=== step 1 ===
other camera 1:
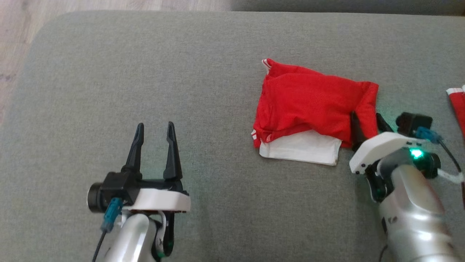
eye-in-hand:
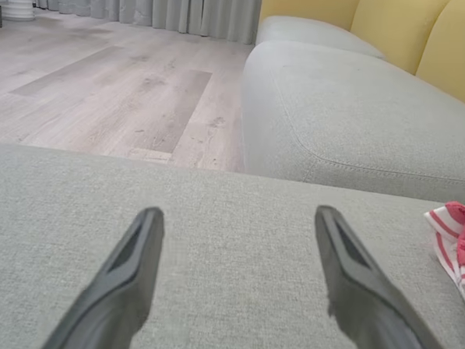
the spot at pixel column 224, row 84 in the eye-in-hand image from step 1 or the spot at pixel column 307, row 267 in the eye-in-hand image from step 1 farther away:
The spot at pixel column 224, row 84 in the eye-in-hand image from step 1
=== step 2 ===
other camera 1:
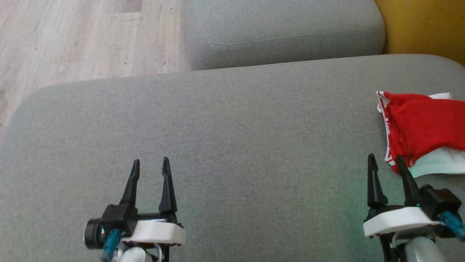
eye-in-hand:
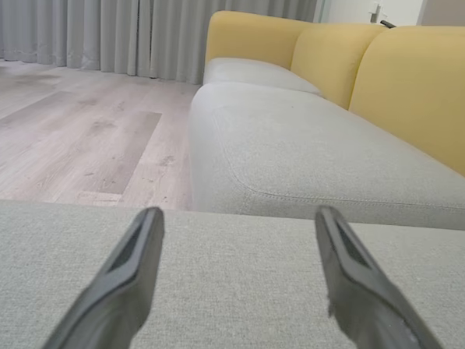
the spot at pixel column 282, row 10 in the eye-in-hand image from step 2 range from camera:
3.46 m
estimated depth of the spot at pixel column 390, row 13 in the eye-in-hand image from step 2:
2.02 m
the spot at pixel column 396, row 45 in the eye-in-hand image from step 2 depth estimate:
1.34 m
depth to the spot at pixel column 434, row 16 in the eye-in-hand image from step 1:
1.47 m
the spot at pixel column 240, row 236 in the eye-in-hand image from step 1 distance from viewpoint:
0.28 m
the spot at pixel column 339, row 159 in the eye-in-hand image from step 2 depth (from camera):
0.73 m
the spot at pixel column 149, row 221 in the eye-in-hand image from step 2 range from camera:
0.10 m
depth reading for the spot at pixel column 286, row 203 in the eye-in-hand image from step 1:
0.34 m
